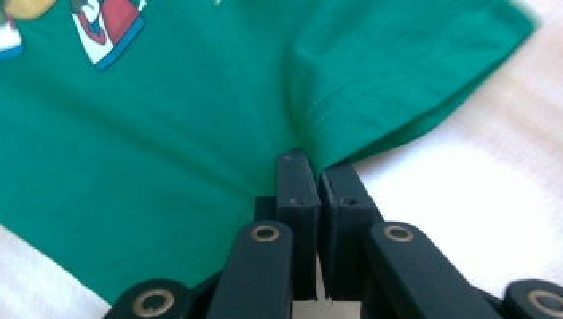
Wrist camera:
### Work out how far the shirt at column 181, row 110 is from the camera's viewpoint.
About 0.146 meters

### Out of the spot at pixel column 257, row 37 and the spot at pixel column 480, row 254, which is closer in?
The spot at pixel column 480, row 254

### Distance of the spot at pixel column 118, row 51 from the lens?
About 0.162 meters

